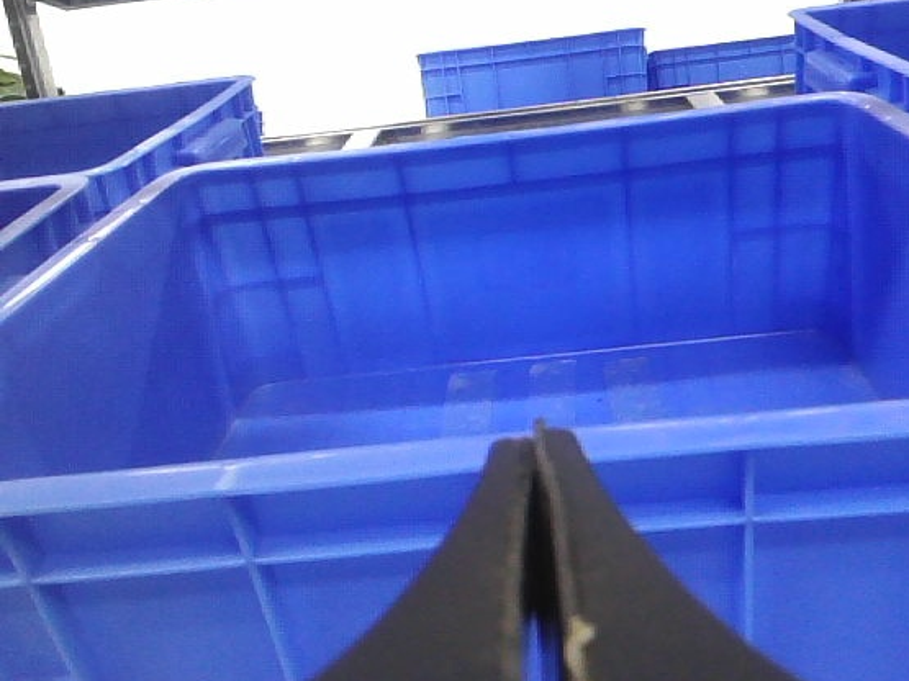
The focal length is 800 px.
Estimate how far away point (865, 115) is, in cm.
45.7
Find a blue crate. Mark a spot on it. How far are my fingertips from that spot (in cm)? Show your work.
Where the fingertips would meet: at (539, 495), depth ~ 11.7 cm
Blue crate: at (592, 64), depth ~ 155.4 cm
Ahead = object depth - fingertip depth = 155.4 - 11.7 = 143.7 cm
Right of the fingertips ~ 13.8 cm
Down from the fingertips ~ -43.6 cm
Total distance = sqrt(ahead**2 + right**2 + down**2) = sqrt(143.7**2 + 13.8**2 + (-43.6)**2) = 150.8 cm
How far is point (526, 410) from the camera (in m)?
0.51
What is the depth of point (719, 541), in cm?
22.5
